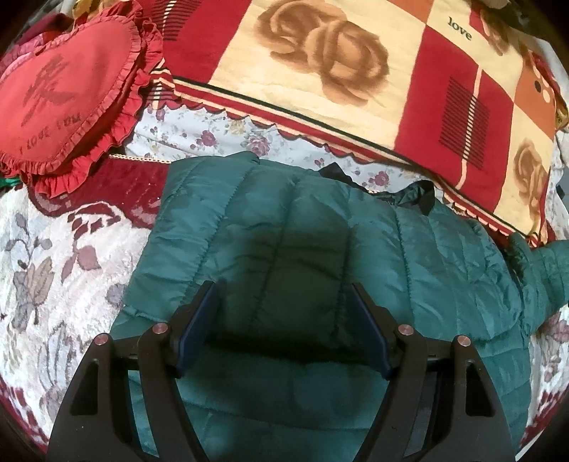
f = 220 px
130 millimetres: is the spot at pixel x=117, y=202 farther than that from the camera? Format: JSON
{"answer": true}
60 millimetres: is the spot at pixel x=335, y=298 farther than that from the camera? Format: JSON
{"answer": true}
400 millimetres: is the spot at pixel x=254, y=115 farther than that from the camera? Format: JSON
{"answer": false}
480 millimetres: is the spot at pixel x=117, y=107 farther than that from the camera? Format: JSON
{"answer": false}
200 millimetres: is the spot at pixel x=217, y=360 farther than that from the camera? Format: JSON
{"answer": false}
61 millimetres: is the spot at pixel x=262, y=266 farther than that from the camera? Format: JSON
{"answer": true}
